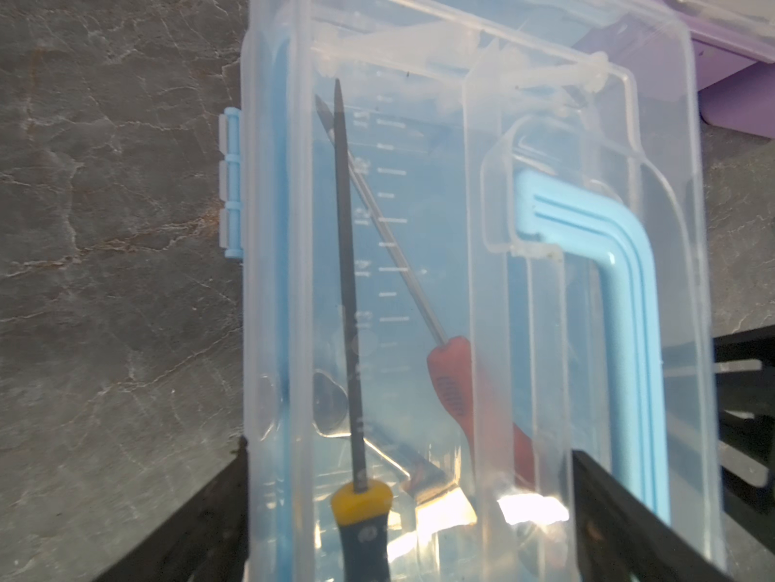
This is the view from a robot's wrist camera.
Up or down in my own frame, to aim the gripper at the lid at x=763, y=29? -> up
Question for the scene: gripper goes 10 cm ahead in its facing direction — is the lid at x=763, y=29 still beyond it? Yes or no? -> yes
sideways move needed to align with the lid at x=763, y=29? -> right: 234 mm
